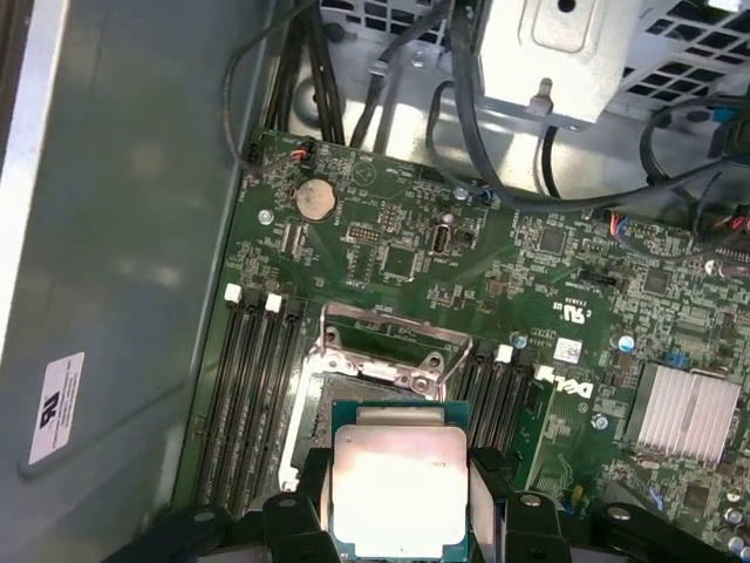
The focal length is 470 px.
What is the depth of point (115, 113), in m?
0.13
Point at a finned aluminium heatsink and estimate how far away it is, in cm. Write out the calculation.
Pixel: (683, 411)
Opposite edges: (636, 400), (729, 426)
Apparent size = sqrt((729 - 636)^2 + (426 - 400)^2) = 97 px
True size ≈ 4.9 cm
Distance = focal length * true size / apparent size = 470 * 4.9 / 97 = 23.7 cm
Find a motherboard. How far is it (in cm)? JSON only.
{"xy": [598, 358], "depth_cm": 24.3}
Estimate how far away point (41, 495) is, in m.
0.14
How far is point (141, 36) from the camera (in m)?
0.13
